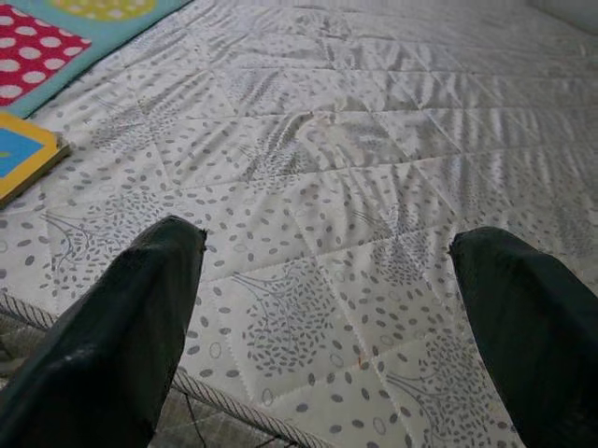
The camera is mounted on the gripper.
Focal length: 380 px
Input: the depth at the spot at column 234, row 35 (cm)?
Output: 52.9 cm
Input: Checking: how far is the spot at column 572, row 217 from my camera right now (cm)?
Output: 49.5 cm
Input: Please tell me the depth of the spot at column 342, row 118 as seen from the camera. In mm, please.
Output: 479 mm
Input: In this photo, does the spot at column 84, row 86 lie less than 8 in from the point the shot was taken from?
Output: nope
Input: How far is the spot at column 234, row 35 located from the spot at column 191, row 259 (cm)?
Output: 51.9 cm
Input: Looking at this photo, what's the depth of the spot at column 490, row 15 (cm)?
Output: 93.2 cm
